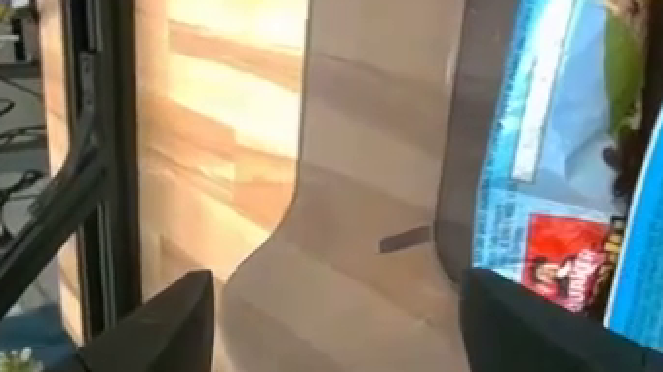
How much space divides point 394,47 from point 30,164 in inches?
53.83

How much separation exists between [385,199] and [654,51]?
10.3 centimetres

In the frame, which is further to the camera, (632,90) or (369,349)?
(369,349)

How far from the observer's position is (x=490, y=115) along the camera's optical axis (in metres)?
0.191

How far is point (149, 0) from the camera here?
1.149 feet

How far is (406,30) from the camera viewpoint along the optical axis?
0.212 meters

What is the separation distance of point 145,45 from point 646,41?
28.8 cm

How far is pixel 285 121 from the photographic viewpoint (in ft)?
0.898

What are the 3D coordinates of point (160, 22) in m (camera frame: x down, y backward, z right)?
(-0.090, -0.345, -0.094)

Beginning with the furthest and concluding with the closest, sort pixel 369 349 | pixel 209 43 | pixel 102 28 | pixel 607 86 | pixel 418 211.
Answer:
pixel 102 28
pixel 209 43
pixel 369 349
pixel 418 211
pixel 607 86

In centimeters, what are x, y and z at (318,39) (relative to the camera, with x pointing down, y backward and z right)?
(-5.7, -24.9, -0.5)

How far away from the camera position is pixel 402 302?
0.764 feet

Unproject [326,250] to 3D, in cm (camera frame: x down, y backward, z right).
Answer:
(2.6, -26.4, -0.2)

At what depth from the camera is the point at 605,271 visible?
0.156 meters

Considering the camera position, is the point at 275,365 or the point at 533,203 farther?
the point at 275,365

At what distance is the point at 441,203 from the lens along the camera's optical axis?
21.0 cm

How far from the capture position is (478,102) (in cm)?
19.4

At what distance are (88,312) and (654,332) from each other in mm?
419

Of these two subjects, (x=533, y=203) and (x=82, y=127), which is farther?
(x=82, y=127)

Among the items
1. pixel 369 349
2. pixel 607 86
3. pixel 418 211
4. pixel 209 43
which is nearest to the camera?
pixel 607 86

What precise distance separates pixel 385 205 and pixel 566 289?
85mm

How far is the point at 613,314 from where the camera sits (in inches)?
5.79

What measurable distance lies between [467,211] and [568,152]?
0.059m
